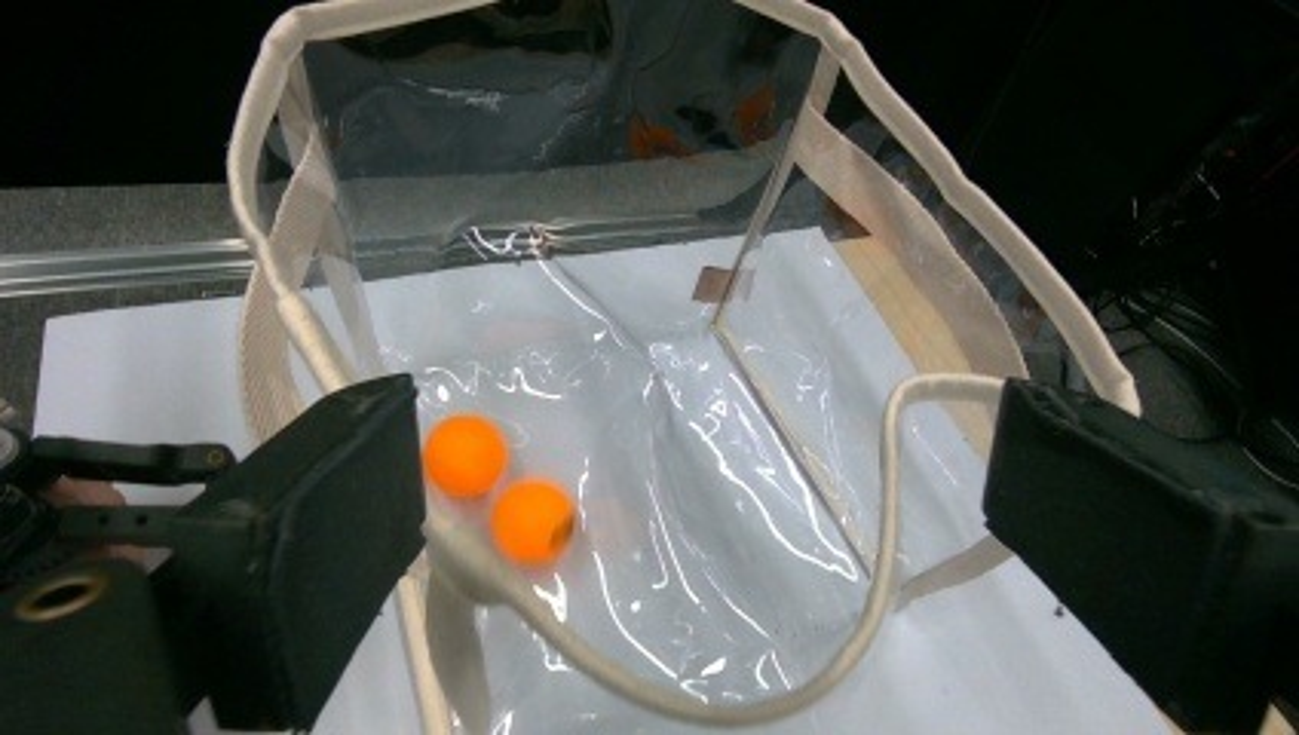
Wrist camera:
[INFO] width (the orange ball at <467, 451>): 4.0cm
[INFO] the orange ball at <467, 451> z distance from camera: 32.4cm
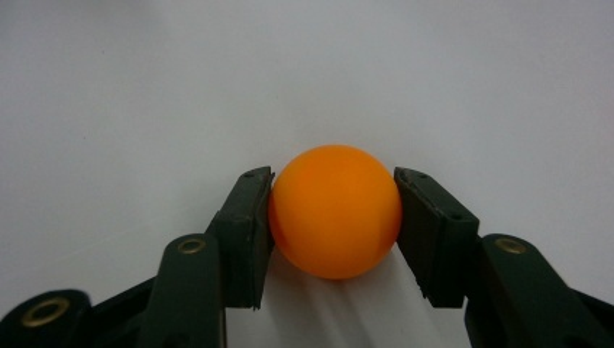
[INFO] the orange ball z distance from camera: 6.8cm
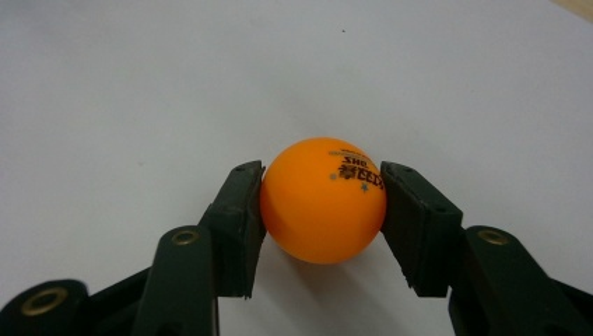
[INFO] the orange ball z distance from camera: 7.6cm
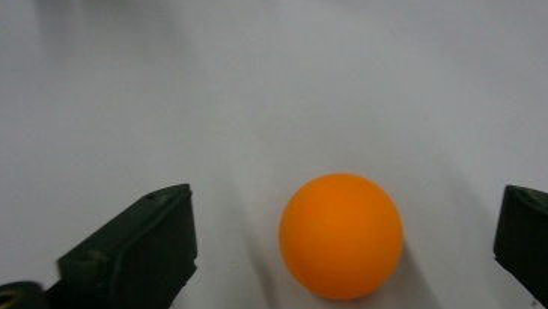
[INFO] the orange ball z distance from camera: 9.1cm
